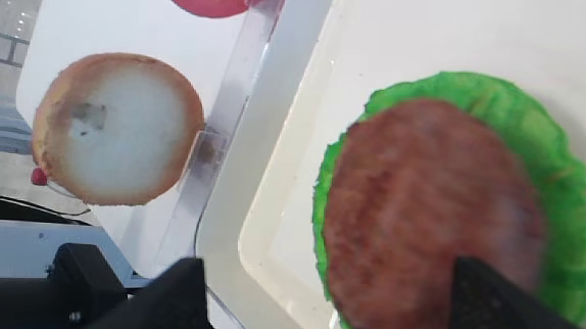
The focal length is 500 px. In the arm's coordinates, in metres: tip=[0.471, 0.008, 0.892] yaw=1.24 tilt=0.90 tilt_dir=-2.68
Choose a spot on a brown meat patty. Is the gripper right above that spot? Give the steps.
Brown meat patty: at (429, 223)
Where the gripper would land: (414, 289)
Gap right in the picture ≈ 0.007 m
Gap up in the picture ≈ 0.019 m
Picture right, in the arm's axes = (cos(yaw), sin(yaw)) = (cos(1.24), sin(1.24)) = (0.325, 0.946)
Picture up, in the arm's axes = (-sin(yaw), cos(yaw)) = (-0.946, 0.325)
Move = gap right × picture right + gap up × picture up = 0.007 × (0.325, 0.946) + 0.019 × (-0.946, 0.325) = (-0.016, 0.013) m
Target = tip + move = (0.471, 0.008) + (-0.016, 0.013) = (0.455, 0.021) m
Distance to move = √((-0.016)² + 0.013²) = 0.021 m
Lined up (within 0.02 m)? 0.021 ≥ 0.02, so no
